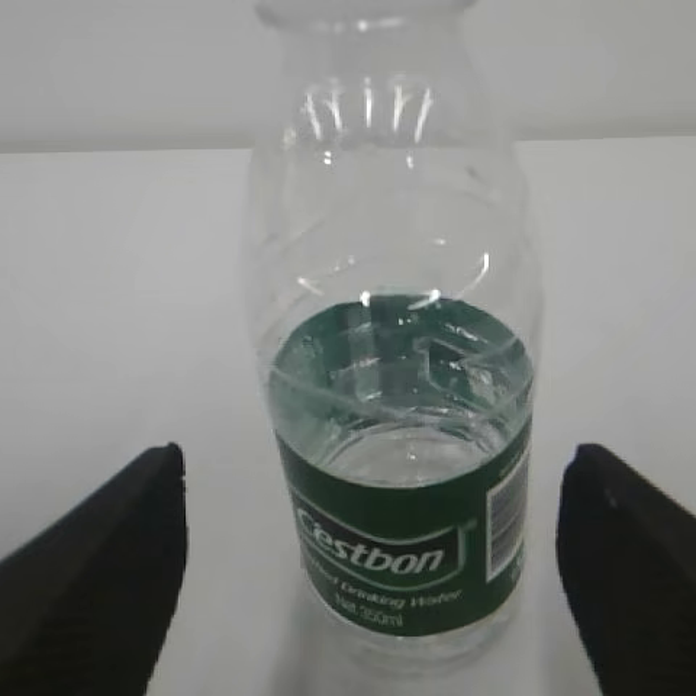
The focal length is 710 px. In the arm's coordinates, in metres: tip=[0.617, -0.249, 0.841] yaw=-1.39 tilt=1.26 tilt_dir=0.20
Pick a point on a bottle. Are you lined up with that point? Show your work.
Bottle: pixel (392, 289)
Where the gripper would land if lowered vertically: (371, 503)
Offset right in the image ~ 0.007 m
Offset up in the image ~ 0.167 m
Image right, in the arm's axes = (cos(yaw), sin(yaw)) = (cos(-1.39), sin(-1.39)) = (0.180, -0.984)
Image up, in the arm's axes = (-sin(yaw), cos(yaw)) = (0.984, 0.180)
Move = offset right * image right + offset up * image up = 0.007 * (0.180, -0.984) + 0.167 * (0.984, 0.180) = (0.166, 0.023) m
New position = tip + move = (0.617, -0.249) + (0.166, 0.023) = (0.783, -0.226) m
Distance to move = sqrt(0.166**2 + 0.023**2) = 0.168 m
Lined up (within 0.02 m)? 0.168 >= 0.02, so no
